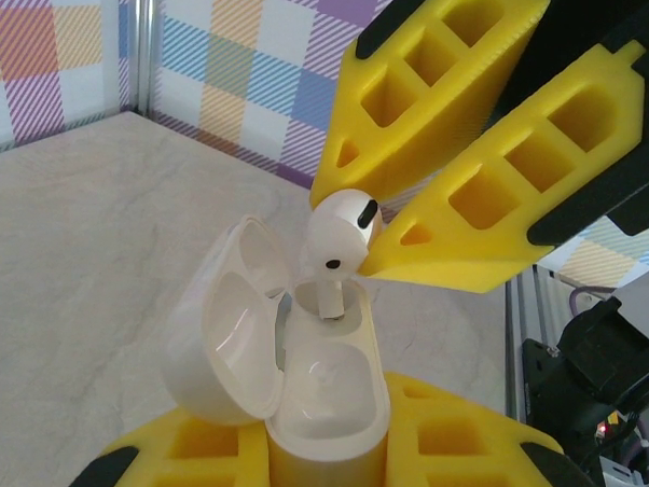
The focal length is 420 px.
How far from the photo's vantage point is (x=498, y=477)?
0.05 meters

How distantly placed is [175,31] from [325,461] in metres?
0.83

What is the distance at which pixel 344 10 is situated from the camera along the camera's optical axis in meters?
0.63

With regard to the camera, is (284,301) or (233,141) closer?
(284,301)

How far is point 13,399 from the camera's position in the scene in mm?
325

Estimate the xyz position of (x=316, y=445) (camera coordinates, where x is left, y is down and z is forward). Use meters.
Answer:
(0.001, 0.030, 0.063)

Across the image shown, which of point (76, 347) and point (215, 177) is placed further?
point (215, 177)

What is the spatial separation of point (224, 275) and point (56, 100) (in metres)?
0.73

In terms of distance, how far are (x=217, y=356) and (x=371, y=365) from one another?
30 millimetres

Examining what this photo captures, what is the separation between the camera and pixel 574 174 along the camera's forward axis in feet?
0.25

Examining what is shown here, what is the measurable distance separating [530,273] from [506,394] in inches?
11.37

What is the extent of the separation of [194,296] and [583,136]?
0.08 meters

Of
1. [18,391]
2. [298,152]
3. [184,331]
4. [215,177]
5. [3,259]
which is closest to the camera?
[184,331]

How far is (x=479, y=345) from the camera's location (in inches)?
20.60

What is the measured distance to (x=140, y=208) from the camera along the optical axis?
550mm

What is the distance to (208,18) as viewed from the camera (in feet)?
2.32

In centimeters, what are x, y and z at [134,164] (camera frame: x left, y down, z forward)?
(28.4, -11.9, 62.8)

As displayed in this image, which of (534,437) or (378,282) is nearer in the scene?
(534,437)

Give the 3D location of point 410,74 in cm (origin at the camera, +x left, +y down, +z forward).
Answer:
(-1.8, -3.6, 9.0)

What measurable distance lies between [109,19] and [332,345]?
2.591 ft

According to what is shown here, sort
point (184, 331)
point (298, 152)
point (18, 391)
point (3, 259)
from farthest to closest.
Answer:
1. point (298, 152)
2. point (3, 259)
3. point (18, 391)
4. point (184, 331)

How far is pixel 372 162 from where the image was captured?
0.09 m

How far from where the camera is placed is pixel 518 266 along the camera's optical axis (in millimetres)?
81
